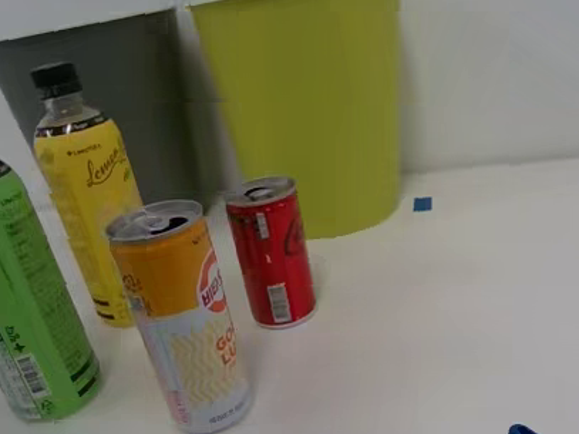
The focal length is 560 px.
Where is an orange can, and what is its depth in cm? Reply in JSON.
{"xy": [187, 319], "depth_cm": 29.9}
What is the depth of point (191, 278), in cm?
29.2
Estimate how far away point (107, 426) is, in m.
0.362
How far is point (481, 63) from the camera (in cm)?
61.4
